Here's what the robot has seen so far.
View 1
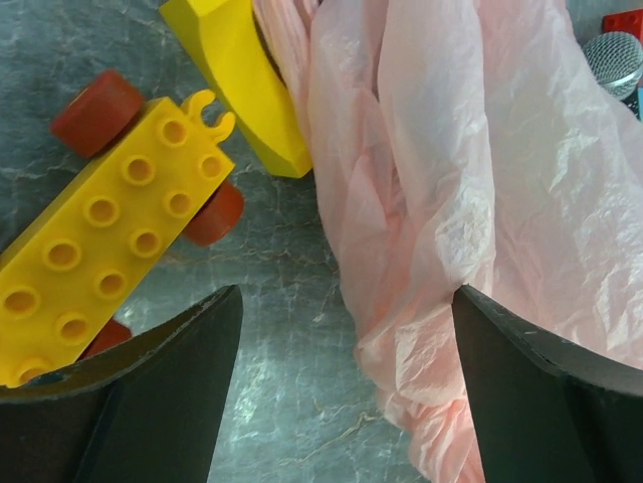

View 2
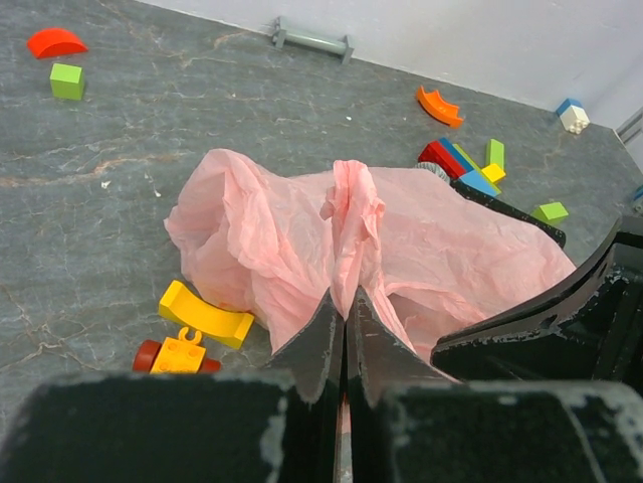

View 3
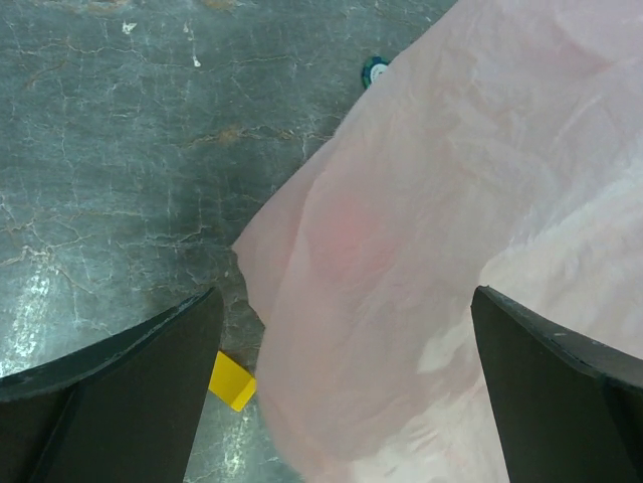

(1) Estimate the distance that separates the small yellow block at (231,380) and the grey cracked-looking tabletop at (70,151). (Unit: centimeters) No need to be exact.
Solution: 19
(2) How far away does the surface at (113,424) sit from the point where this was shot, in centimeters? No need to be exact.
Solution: 8
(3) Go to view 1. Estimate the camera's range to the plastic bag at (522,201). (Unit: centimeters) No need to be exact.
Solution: 15
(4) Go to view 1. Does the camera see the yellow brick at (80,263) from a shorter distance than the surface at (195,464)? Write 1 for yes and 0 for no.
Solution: 0
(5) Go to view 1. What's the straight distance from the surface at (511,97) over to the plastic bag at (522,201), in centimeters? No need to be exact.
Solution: 4
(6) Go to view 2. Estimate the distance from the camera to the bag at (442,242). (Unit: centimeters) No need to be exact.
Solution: 36
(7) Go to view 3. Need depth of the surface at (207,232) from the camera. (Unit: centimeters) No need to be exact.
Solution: 33
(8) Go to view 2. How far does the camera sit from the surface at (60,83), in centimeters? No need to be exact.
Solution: 46
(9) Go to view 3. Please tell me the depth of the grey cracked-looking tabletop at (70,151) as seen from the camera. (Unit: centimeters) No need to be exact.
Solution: 29
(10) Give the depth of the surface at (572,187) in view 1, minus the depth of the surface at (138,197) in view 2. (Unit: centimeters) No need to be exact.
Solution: -29
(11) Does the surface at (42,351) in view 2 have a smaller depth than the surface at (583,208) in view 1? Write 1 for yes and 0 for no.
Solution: 0
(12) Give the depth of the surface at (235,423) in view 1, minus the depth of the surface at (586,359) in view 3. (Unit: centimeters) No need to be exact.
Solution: 13
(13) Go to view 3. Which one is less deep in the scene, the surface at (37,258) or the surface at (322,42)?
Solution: surface at (37,258)
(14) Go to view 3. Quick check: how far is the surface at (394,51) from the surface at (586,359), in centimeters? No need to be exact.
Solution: 38
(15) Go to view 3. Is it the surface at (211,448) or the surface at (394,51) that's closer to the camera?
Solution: surface at (211,448)
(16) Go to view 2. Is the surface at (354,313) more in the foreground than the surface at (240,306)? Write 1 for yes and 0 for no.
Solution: 1
